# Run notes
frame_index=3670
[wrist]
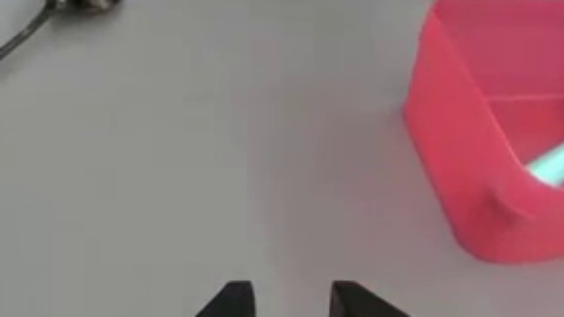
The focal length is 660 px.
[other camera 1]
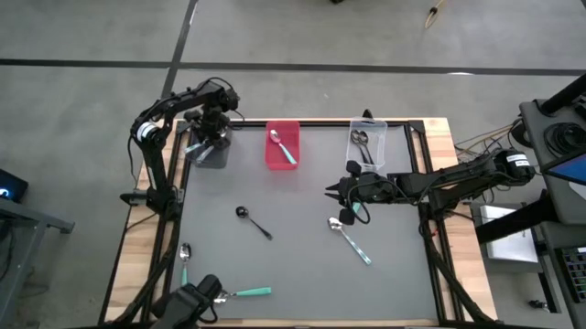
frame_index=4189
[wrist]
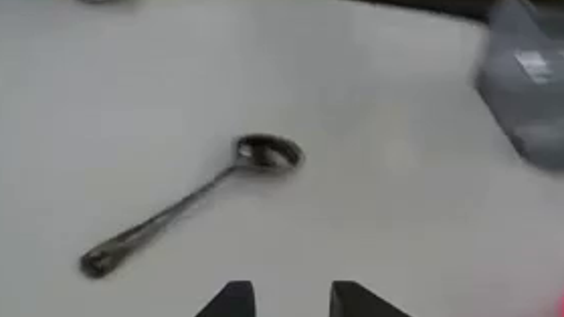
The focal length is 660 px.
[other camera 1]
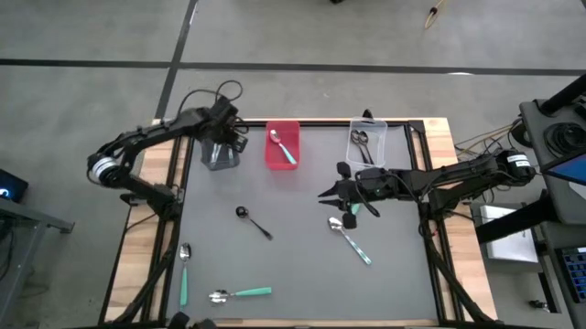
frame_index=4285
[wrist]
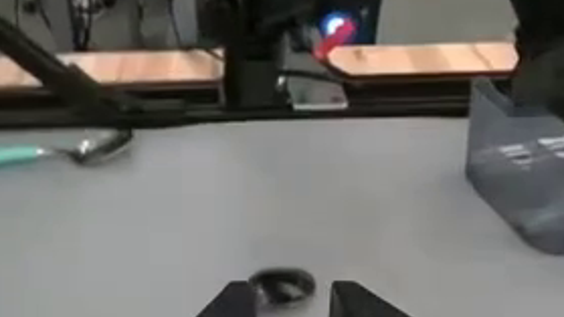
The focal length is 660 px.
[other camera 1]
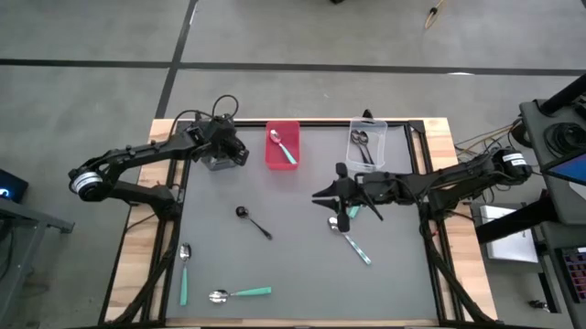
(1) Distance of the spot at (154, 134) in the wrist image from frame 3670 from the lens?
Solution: 0.326 m
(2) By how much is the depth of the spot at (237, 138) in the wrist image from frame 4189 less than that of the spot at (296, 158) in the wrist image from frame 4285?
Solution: 0.132 m
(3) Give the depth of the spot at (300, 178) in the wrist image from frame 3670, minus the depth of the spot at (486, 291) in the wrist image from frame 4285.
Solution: -0.108 m
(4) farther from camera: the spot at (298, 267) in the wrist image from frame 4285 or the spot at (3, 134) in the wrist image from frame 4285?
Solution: The spot at (3, 134) in the wrist image from frame 4285
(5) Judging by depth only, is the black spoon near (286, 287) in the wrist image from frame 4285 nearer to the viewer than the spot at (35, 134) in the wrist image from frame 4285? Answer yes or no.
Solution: Yes
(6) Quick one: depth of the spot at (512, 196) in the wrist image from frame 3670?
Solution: 0.275 m
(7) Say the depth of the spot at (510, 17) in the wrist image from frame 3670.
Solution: 0.353 m
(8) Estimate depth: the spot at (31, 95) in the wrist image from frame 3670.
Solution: 0.326 m
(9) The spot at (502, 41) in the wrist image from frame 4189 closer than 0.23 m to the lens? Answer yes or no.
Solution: No
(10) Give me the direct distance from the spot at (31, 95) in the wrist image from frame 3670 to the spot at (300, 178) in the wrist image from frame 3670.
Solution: 0.141 m
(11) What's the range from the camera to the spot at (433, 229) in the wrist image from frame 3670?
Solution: 0.321 m
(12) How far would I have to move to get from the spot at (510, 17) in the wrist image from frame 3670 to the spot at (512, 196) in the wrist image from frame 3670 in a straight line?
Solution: 0.120 m
